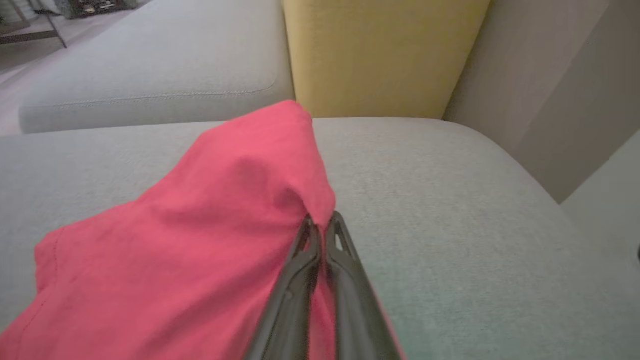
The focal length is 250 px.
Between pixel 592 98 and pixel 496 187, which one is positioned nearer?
pixel 496 187

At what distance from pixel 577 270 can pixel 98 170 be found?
47.1 cm

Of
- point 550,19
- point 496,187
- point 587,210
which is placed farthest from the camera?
point 587,210

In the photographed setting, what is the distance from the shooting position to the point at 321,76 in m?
0.45

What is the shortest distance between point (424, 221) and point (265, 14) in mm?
935

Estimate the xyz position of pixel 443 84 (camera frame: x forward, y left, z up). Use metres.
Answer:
(0.476, -0.232, 0.180)

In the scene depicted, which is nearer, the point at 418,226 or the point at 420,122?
the point at 418,226

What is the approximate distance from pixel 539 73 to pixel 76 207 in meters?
0.58

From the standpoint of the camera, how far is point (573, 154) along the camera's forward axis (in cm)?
42.8

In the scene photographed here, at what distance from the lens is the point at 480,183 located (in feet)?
0.91

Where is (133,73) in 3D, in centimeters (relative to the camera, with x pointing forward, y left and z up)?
(49.7, 37.0, 21.2)

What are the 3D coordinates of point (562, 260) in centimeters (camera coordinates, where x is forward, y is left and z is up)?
(20.8, -21.7, -7.1)

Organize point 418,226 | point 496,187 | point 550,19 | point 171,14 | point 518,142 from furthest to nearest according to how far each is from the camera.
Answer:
point 171,14 → point 518,142 → point 550,19 → point 496,187 → point 418,226

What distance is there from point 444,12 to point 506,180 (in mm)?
275

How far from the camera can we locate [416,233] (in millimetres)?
216

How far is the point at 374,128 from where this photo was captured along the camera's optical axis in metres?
0.35

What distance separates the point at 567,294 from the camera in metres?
0.18

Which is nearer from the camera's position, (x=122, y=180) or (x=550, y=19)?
(x=122, y=180)

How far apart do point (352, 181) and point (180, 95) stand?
41.0 cm

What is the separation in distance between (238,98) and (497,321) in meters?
0.52

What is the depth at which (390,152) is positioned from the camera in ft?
1.01

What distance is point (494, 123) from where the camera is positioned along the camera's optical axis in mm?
432

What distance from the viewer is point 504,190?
27.4 cm
